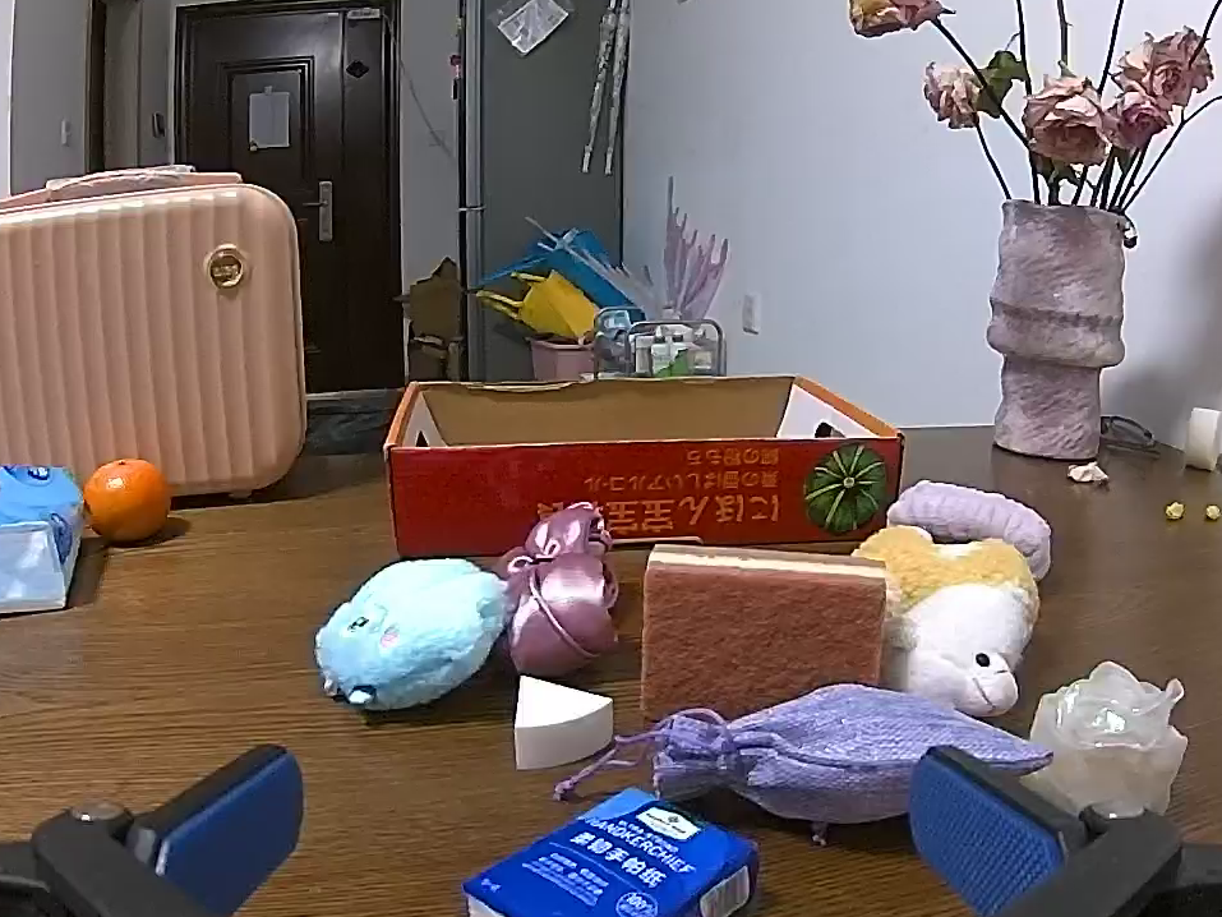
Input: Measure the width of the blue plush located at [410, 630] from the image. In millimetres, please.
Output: Approximately 84 millimetres.
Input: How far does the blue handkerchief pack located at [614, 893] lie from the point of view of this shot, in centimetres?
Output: Approximately 25.2 centimetres.
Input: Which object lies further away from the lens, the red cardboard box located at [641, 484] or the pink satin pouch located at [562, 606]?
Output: The red cardboard box.
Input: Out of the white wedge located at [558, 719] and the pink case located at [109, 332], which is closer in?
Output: The white wedge.
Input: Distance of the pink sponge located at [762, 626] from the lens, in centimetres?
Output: Approximately 37.1 centimetres.
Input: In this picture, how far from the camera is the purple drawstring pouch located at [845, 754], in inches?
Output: Approximately 11.5 inches.
